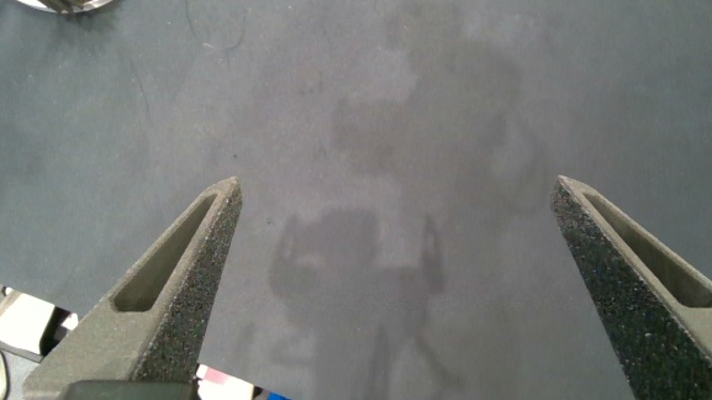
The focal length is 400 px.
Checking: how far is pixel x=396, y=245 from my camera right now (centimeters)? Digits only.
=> 31.2
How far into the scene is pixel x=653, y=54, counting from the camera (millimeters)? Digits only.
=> 319
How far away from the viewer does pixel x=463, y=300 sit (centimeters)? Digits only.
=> 31.4
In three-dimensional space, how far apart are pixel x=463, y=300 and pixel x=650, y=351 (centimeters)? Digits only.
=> 23.9
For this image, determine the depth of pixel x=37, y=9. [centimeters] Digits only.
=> 30.2
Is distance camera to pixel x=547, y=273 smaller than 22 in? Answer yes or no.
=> Yes.
